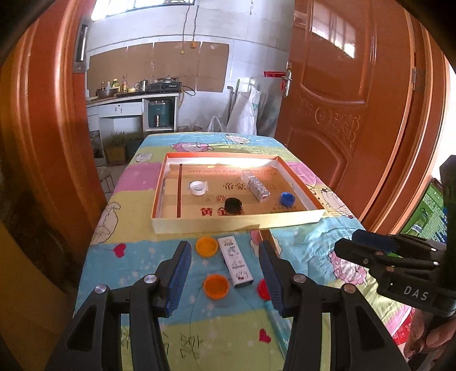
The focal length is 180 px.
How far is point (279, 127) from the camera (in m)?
1.085
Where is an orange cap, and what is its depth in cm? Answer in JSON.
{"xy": [216, 286], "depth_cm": 19.0}
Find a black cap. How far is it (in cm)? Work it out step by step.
Position in the image: (233, 205)
Endpoints: (224, 206), (241, 206)
Span in pixels = 241 - 224 = 17 px
True span ≈ 3.0 cm
Depth = focal length × true span / span in pixels = 180 × 3.0 / 17 = 31.8 cm
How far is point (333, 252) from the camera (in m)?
0.249
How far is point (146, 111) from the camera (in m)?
1.435
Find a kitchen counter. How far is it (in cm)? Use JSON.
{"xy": [128, 98], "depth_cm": 123.0}
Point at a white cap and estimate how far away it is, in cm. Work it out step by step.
Position in the image: (197, 188)
Endpoints: (189, 188), (207, 188)
Span in pixels = 207 - 189 = 18 px
True span ≈ 3.4 cm
Depth = focal length × true span / span in pixels = 180 × 3.4 / 18 = 34.0 cm
